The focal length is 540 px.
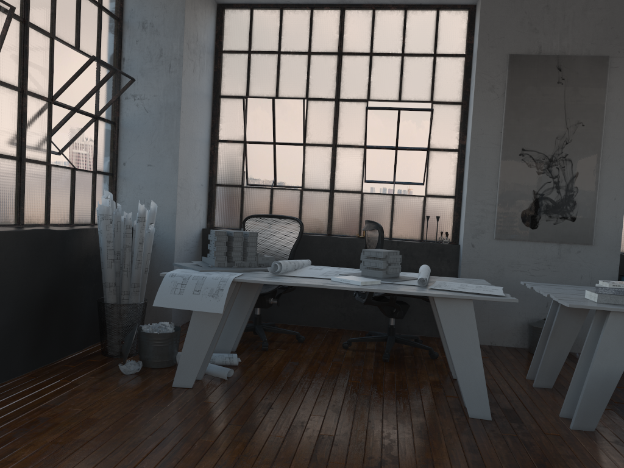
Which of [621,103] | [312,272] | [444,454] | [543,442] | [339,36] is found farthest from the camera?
[339,36]

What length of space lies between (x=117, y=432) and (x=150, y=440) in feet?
0.66

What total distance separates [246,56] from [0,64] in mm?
2578

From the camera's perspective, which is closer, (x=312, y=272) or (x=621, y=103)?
(x=312, y=272)

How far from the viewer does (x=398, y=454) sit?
2526mm

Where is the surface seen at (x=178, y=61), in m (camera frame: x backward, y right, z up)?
(-4.69, -1.16, 1.63)

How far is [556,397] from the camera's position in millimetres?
3522

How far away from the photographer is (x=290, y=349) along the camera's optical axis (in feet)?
14.4

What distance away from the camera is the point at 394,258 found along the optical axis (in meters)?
3.62

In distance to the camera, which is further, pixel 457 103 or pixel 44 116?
pixel 457 103

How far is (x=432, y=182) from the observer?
527cm

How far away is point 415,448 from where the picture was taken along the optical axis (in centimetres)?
260

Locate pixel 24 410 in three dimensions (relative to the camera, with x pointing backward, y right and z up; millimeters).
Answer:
(-2786, -1482, -832)

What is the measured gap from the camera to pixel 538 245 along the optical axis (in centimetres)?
486

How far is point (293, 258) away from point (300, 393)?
165 cm

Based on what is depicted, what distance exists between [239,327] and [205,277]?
96 cm

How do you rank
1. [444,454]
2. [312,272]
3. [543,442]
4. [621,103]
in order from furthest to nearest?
[621,103], [312,272], [543,442], [444,454]

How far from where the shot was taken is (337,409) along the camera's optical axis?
305 cm

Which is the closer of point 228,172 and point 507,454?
point 507,454

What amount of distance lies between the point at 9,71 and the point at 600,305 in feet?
12.5

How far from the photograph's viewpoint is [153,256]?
4.82m

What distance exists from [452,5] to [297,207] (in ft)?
7.98

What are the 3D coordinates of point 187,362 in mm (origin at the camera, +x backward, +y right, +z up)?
(-3270, -754, -689)
